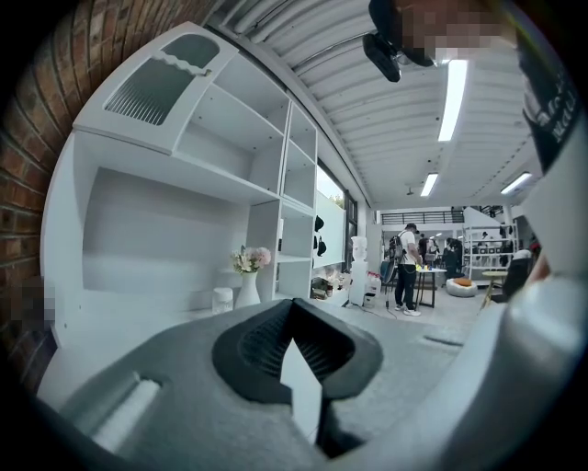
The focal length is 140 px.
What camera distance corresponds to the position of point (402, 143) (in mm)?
1785

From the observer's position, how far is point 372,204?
4216mm

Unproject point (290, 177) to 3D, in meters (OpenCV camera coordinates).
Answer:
(-0.011, -0.377, 0.916)

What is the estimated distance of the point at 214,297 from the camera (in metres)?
0.39

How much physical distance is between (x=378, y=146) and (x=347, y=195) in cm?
153.7

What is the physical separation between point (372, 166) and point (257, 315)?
11.386 feet

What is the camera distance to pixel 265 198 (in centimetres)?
57.2

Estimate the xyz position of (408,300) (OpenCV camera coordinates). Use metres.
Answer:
(2.119, 1.254, 1.938)

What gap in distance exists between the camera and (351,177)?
9.134 feet

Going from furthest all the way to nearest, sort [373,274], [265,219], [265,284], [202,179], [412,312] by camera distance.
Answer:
[373,274] → [412,312] → [265,219] → [265,284] → [202,179]

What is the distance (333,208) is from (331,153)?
1.09 m

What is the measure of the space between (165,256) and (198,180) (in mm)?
371

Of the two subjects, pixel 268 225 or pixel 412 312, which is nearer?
pixel 268 225

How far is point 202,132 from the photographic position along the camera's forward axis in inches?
19.91

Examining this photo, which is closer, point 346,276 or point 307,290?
point 307,290

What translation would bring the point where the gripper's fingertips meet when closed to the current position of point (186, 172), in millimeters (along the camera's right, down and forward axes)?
(-337, -237, 238)

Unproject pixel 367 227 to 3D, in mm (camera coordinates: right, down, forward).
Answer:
(2157, -119, 3716)

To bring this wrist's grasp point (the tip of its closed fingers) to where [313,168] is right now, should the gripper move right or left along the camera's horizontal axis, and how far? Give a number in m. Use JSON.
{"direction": "right", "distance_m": 0.124}

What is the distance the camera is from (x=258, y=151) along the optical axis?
0.70m

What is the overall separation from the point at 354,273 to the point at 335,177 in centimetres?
204.6

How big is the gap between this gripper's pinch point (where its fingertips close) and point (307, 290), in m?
0.68

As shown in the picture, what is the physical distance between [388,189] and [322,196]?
8.695 ft

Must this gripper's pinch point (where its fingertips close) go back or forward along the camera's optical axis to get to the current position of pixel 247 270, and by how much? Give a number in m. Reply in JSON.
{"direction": "forward", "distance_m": 0.330}

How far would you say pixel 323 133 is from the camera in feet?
5.69

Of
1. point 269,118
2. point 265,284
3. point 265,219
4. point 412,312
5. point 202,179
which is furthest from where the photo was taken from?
point 412,312

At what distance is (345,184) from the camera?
310.8cm

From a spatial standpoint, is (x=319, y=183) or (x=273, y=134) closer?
(x=273, y=134)
